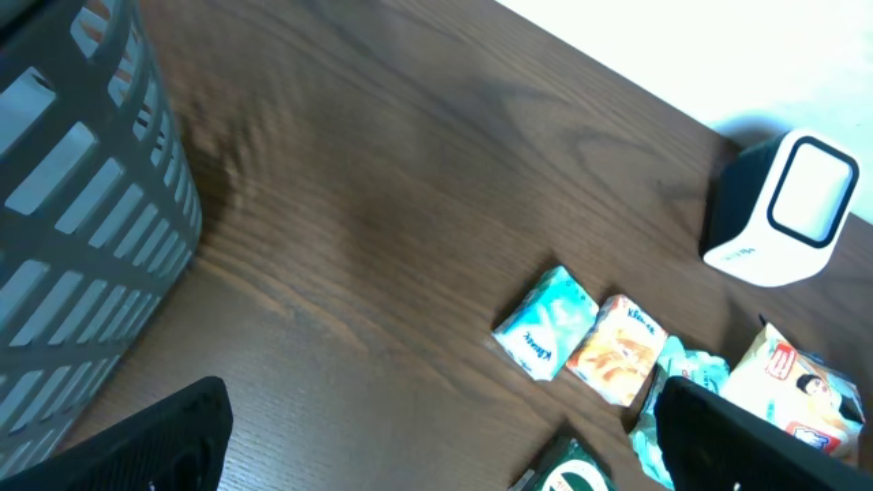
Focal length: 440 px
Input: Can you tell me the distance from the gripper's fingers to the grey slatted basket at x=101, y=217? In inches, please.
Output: 6.0 in
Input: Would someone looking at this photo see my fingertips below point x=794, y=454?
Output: no
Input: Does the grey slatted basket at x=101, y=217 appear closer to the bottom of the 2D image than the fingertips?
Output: no
